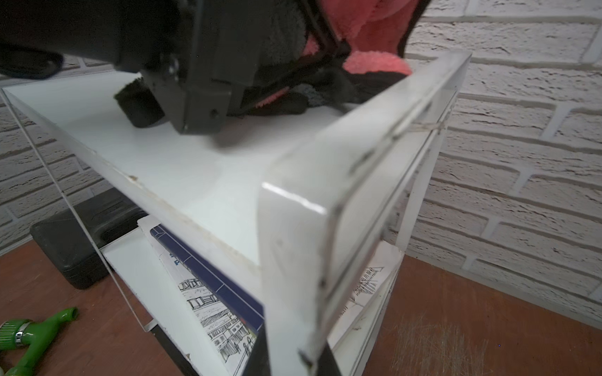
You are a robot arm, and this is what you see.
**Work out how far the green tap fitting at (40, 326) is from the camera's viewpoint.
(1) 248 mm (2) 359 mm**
(2)

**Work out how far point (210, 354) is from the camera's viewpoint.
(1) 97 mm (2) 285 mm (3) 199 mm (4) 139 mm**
(3)

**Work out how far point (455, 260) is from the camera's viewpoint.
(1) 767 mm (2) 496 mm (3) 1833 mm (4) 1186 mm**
(2)

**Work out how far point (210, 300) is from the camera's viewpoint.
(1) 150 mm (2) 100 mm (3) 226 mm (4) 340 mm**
(3)

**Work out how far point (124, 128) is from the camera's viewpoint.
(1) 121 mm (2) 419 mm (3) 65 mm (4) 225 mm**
(1)

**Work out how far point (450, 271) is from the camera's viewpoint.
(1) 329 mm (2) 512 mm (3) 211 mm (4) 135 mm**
(2)

